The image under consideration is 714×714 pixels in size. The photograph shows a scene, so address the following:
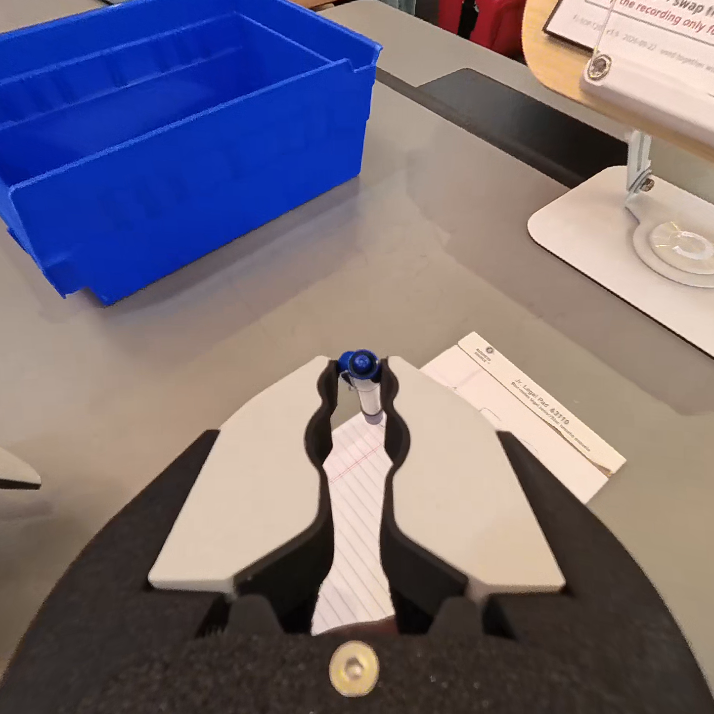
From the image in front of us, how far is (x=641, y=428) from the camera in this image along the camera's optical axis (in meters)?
0.25

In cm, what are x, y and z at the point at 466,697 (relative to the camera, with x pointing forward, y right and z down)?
(4.3, 1.3, 4.0)

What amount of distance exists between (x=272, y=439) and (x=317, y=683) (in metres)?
0.05

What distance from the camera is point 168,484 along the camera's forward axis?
0.255 ft

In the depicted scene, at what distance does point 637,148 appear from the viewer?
0.31 meters

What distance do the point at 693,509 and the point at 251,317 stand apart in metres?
0.31

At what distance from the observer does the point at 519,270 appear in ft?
1.11

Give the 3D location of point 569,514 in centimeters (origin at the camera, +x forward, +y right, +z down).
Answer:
(7.1, 4.0, 3.0)

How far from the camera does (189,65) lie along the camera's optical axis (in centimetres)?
42.7

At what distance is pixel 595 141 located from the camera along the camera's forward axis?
0.45 meters

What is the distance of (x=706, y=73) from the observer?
220mm

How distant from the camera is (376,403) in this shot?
0.534 feet

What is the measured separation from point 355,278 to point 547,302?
0.500 ft

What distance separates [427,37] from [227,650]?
29.67 inches

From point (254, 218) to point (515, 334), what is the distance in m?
0.24

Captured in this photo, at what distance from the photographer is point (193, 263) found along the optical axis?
1.119 ft

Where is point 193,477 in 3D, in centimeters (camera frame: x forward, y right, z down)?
(7.9, -3.3, 2.5)
